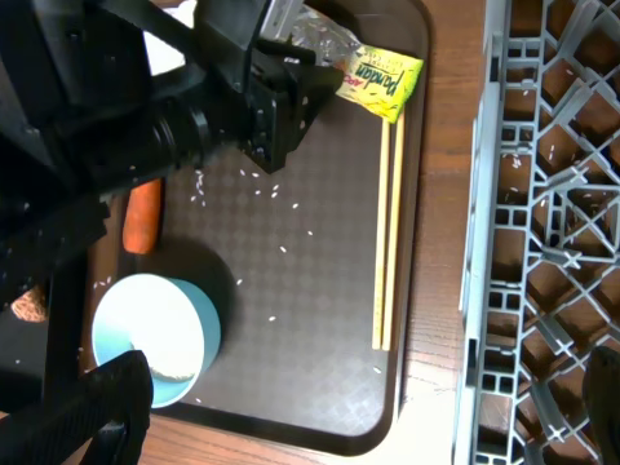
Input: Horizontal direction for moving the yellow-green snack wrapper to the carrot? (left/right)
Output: Left.
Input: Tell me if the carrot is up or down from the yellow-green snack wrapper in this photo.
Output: Down.
